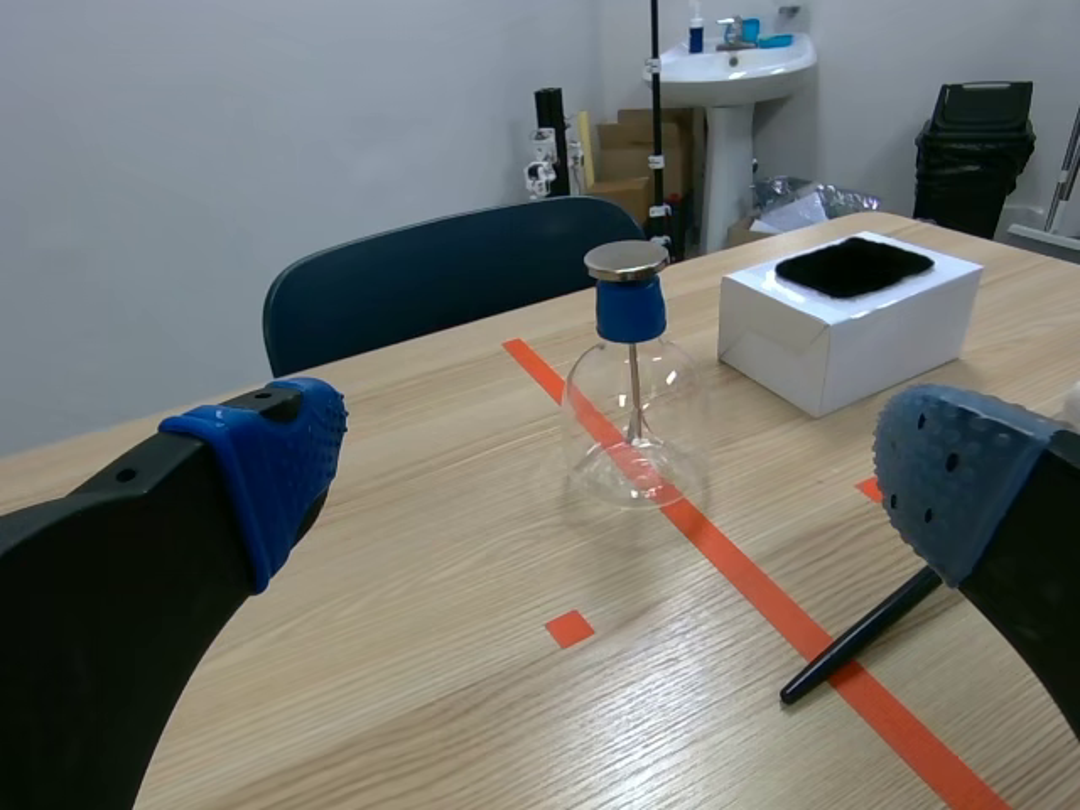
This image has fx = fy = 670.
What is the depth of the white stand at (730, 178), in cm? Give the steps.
Actual size ≈ 16.4 cm
Endpoints: (706, 177), (751, 180)
Apparent size = √((751 - 706)² + (180 - 177)²) = 45 px
Depth = focal length × actual size / apparent size = 670 × 16.4 / 45 = 244.2 cm
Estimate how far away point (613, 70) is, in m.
2.50
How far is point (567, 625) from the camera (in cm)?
34.9
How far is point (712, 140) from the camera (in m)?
2.32
